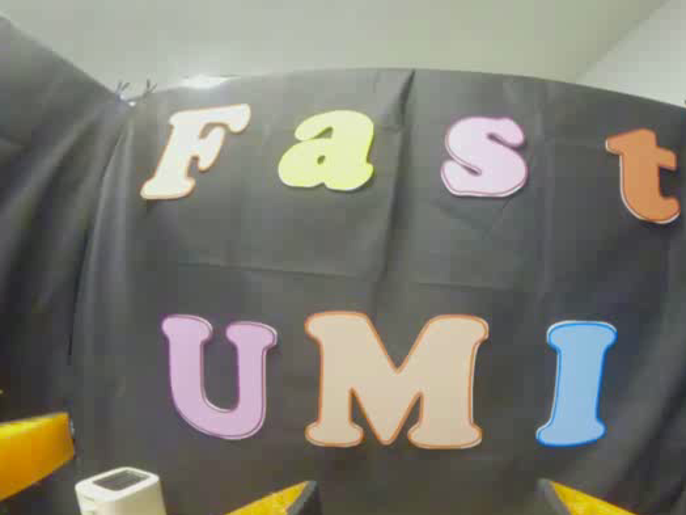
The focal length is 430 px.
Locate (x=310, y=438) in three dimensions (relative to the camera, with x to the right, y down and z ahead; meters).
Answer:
(-0.082, 0.424, 0.815)

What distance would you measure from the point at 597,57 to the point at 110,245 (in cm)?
264.6

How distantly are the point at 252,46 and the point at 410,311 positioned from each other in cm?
176.8

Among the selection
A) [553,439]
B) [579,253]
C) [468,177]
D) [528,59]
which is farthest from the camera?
[528,59]

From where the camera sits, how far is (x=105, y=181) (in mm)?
976

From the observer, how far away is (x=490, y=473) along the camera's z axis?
0.735 m

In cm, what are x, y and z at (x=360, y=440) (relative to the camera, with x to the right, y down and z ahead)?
(2.4, 42.6, 79.7)

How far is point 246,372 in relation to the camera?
0.865m

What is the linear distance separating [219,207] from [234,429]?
0.560 m

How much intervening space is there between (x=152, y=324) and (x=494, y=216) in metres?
0.816

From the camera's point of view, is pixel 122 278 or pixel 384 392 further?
pixel 122 278

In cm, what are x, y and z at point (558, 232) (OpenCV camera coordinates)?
(46.4, -7.3, 83.7)

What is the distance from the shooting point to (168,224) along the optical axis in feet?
3.132

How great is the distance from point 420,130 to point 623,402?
0.857 metres

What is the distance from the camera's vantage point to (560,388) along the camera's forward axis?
751mm

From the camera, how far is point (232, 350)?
88.1 centimetres

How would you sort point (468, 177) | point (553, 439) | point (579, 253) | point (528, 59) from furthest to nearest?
point (528, 59), point (468, 177), point (579, 253), point (553, 439)

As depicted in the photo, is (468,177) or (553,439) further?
(468,177)

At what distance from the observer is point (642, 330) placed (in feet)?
2.460

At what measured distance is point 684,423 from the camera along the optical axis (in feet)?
2.174

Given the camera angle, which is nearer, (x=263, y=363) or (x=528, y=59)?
(x=263, y=363)

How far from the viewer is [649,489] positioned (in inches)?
25.25

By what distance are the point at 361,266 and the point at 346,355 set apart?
21.2 centimetres
